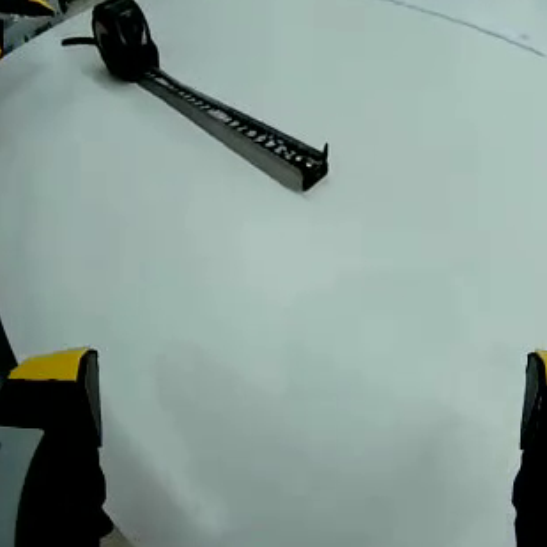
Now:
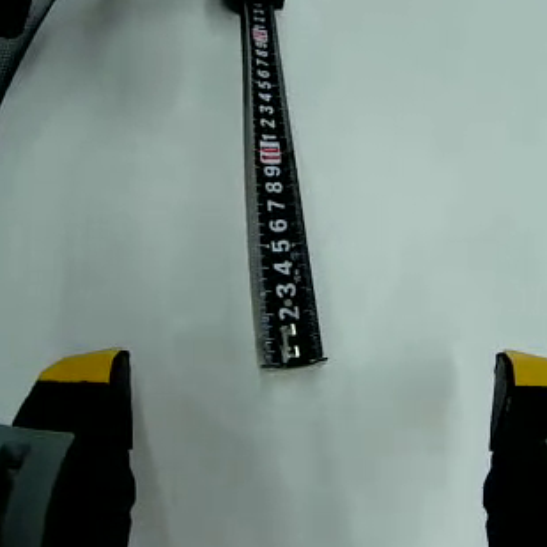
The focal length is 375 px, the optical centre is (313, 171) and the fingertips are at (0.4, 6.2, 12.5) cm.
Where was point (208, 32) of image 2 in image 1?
[116, 98]
